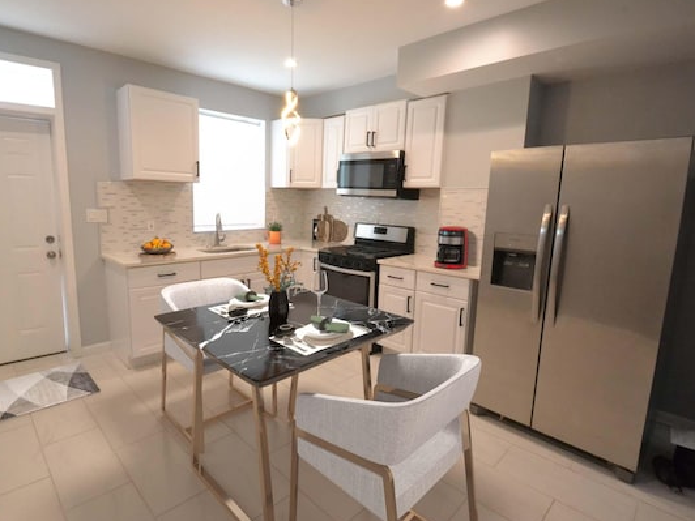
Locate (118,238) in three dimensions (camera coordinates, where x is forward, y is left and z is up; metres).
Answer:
(3.31, 2.09, 0.20)

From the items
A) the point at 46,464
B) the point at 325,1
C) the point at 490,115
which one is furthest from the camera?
the point at 490,115

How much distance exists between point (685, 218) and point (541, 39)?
4.20 feet

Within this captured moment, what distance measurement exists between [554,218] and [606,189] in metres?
0.27

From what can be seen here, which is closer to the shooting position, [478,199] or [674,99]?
[674,99]

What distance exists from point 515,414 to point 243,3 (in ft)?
10.2

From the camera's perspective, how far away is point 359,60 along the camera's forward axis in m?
3.33

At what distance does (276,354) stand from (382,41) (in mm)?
2539

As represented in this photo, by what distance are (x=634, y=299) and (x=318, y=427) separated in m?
1.76

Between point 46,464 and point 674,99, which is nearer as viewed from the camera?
point 46,464

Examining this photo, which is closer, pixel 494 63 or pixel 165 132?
pixel 494 63

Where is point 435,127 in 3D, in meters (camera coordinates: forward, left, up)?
(3.25, -0.73, 1.12)

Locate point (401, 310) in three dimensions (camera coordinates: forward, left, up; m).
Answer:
(3.22, -0.44, -0.42)

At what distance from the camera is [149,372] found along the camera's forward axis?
301 centimetres

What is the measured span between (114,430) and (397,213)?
9.73 ft

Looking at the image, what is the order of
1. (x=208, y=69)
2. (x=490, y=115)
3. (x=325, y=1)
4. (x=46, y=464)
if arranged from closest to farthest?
(x=46, y=464) → (x=325, y=1) → (x=490, y=115) → (x=208, y=69)

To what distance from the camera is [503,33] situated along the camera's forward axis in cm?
251

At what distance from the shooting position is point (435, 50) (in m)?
2.84

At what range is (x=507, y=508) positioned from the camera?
1885mm

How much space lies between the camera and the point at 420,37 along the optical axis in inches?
112

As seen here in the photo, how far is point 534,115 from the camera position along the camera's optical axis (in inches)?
115

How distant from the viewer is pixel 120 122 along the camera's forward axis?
10.4 ft

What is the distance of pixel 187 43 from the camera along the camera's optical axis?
2927 mm
